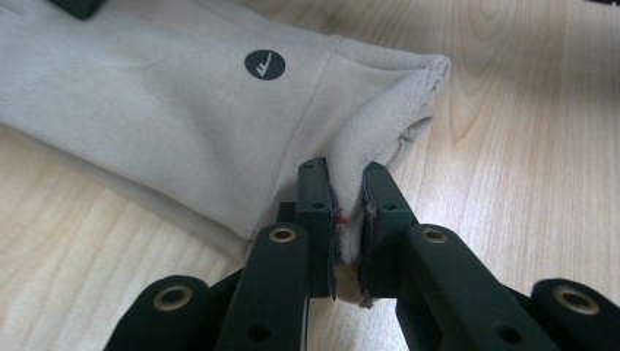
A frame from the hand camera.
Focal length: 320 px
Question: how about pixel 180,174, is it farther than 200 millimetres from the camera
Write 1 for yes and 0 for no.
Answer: 0

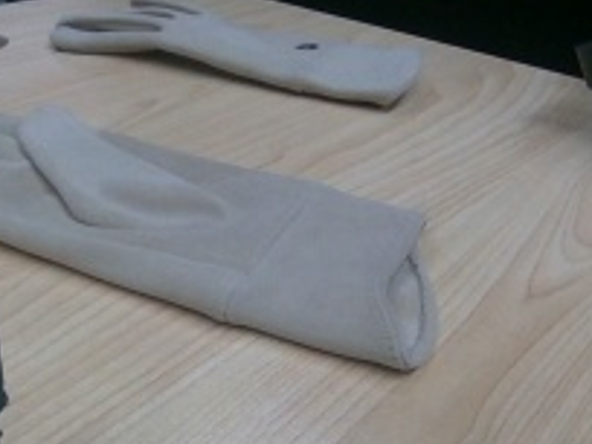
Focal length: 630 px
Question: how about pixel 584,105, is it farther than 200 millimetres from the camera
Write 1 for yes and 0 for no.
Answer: 1

